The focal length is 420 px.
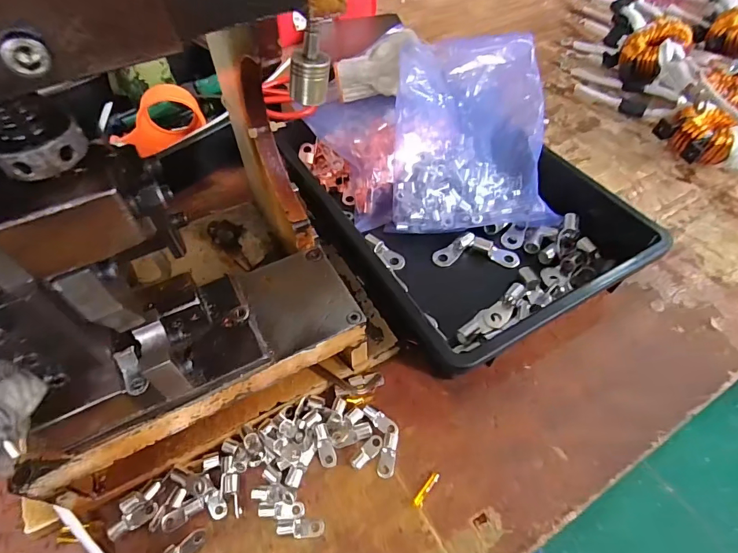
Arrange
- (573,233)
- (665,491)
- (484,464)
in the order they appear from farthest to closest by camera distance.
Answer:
(665,491), (573,233), (484,464)

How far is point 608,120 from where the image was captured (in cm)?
60.0

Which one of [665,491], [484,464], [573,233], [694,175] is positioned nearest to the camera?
[484,464]

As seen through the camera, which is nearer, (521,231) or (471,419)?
(471,419)

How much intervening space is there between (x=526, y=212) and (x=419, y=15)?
570mm

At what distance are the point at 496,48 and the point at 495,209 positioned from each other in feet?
0.581

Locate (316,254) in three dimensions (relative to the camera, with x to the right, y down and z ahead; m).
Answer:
(-0.044, -0.018, 0.351)

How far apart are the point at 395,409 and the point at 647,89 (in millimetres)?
560

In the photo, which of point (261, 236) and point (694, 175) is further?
point (694, 175)

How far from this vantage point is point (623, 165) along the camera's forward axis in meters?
0.538

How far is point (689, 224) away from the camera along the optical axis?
0.476 meters

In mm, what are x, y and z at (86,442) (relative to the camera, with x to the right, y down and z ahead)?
(-174, 102, 252)

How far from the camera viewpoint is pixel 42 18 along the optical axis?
11.6 cm

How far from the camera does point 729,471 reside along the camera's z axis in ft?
3.315

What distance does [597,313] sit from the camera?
41.1 centimetres

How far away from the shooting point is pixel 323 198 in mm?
420

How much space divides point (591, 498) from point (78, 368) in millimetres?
348

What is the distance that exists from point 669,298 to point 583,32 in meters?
0.548

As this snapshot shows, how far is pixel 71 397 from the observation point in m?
0.237

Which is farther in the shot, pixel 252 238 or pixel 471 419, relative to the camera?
pixel 252 238

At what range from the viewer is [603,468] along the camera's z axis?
332mm

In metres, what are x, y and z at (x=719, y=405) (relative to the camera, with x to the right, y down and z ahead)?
(0.861, 0.318, 1.076)

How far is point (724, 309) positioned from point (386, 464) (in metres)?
0.348
